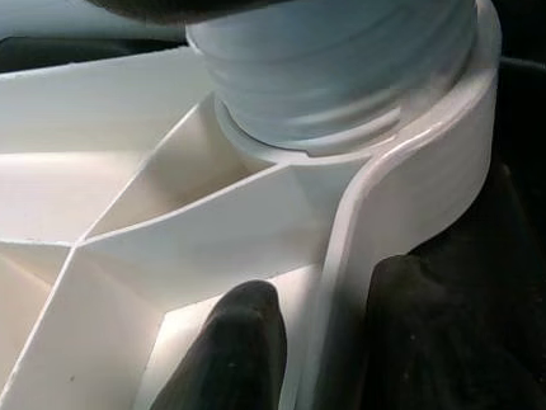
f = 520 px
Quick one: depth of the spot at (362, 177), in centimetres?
8.5 centimetres

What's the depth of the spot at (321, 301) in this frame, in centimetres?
7.6 centimetres

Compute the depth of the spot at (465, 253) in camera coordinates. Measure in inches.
4.2 inches

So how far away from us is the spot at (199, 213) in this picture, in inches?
4.3 inches

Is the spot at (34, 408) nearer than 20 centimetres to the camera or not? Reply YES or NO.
YES

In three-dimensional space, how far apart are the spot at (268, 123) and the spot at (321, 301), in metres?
0.033 metres

